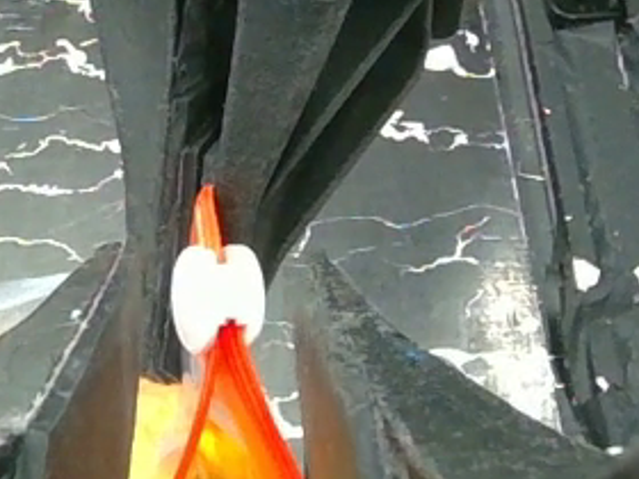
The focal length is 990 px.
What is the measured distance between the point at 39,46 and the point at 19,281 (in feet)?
0.419

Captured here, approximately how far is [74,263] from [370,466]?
0.356m

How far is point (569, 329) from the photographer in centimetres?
41.0

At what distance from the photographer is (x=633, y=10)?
470 mm

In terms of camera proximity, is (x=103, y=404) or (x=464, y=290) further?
(x=464, y=290)

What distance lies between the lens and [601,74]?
463 mm

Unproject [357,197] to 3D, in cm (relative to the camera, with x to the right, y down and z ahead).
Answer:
(1.5, -1.9, 43.7)

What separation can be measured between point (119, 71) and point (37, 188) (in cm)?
30.8

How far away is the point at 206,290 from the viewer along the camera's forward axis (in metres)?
0.149

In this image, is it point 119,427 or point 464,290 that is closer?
point 119,427

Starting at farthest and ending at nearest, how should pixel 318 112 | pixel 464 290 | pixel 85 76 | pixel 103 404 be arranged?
pixel 85 76, pixel 464 290, pixel 318 112, pixel 103 404

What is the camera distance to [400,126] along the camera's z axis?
452 mm

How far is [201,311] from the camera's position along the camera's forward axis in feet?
0.490

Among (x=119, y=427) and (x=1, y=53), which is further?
(x=1, y=53)

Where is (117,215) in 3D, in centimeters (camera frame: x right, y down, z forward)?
(-9.0, -1.1, 43.4)

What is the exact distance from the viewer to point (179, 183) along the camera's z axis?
0.509ft

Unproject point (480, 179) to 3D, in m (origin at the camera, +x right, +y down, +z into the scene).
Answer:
(0.069, -0.027, 0.440)

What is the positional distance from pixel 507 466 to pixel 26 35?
452mm

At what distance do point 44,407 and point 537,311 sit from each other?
0.342m

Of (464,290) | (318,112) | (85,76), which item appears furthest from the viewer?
(85,76)

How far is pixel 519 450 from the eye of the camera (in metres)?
0.078

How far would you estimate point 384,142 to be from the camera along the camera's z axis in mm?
448

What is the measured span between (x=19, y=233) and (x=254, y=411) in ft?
0.958
